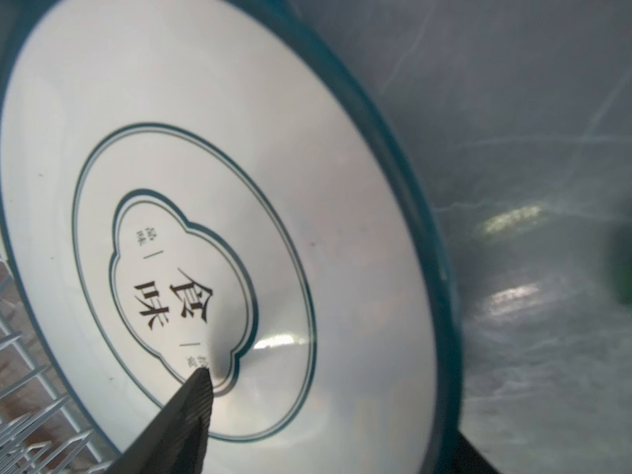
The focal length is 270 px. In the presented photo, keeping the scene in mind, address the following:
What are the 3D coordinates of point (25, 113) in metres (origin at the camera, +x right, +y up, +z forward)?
(-0.103, 0.041, 0.089)

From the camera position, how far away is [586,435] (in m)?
0.088

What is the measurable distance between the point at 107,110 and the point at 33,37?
26 millimetres

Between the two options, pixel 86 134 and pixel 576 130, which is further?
pixel 86 134

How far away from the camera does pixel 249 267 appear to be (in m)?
0.085

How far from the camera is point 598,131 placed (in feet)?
0.209

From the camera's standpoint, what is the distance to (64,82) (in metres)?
0.079

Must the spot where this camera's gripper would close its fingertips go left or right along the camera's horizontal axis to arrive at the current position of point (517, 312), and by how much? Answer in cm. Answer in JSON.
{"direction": "right", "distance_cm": 6.5}

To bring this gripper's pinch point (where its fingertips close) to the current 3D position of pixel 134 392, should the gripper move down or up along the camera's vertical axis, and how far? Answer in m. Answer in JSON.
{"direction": "down", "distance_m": 0.021}

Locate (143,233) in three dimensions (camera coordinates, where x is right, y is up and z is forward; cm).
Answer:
(-6.4, 0.1, 9.5)

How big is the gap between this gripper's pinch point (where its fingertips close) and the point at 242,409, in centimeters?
2.8

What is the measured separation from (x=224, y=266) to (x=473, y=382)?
0.093 m

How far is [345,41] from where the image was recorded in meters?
0.072

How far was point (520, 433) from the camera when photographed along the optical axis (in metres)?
0.095

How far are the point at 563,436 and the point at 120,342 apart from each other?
0.173 m

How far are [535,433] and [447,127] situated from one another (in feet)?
0.325

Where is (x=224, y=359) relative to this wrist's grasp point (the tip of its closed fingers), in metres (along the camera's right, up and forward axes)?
(-0.029, 0.005, 0.004)

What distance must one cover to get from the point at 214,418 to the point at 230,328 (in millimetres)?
45

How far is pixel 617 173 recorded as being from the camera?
0.213 feet

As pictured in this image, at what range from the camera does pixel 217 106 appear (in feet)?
0.226

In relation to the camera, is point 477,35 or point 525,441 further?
point 525,441

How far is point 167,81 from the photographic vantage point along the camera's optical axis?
69 millimetres

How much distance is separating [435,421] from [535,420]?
4.6 centimetres

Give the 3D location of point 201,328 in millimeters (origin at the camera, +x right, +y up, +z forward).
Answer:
(-44, -32, 100)
